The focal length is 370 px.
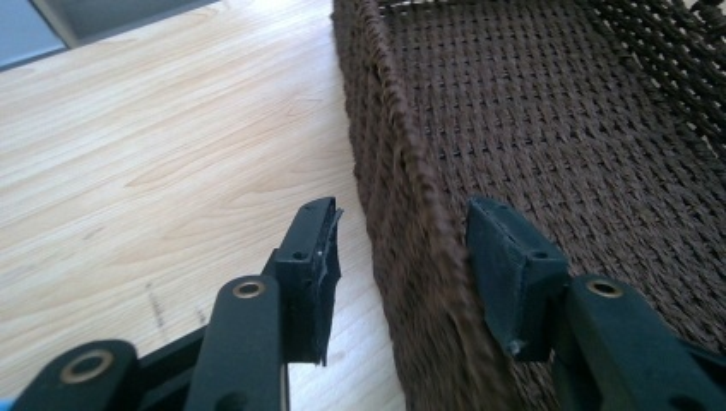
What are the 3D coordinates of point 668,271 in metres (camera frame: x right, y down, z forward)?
(0.173, 0.037, 0.209)

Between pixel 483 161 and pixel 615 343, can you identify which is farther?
pixel 483 161

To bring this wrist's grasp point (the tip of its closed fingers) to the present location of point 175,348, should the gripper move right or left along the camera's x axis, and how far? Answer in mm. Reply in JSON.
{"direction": "left", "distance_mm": 43}

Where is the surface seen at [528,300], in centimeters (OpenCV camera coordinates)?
(3.2, 1.9, 7.3)

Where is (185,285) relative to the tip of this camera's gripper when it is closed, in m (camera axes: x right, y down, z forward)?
(-0.115, 0.039, 0.105)

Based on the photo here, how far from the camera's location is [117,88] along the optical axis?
12.18 inches

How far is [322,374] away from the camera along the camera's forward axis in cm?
19.5

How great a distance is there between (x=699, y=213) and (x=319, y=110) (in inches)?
10.51

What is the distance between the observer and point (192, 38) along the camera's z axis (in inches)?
13.63

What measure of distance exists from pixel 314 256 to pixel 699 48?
340mm

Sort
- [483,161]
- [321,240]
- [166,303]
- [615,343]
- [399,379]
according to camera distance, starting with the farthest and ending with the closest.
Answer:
1. [483,161]
2. [166,303]
3. [399,379]
4. [321,240]
5. [615,343]

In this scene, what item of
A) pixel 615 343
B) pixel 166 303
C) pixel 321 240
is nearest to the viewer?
pixel 615 343

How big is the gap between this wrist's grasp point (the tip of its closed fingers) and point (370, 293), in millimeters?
113

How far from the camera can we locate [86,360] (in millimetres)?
56

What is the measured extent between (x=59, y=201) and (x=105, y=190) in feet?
0.096

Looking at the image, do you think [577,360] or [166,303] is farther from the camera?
[166,303]

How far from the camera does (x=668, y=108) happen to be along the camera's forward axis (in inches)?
11.22

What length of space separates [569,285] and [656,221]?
21.1 centimetres

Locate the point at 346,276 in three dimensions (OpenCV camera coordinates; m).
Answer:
(-0.010, 0.042, 0.223)

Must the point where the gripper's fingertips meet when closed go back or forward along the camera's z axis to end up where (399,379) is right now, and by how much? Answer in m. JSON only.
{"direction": "forward", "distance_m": 0.079}

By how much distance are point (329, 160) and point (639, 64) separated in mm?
275

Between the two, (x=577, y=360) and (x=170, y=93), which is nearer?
(x=577, y=360)

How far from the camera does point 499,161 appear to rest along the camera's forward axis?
0.823 ft

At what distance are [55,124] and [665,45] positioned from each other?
480 millimetres

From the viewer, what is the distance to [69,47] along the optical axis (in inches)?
46.85

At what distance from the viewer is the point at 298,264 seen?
0.074m

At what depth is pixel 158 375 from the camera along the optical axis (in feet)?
0.210
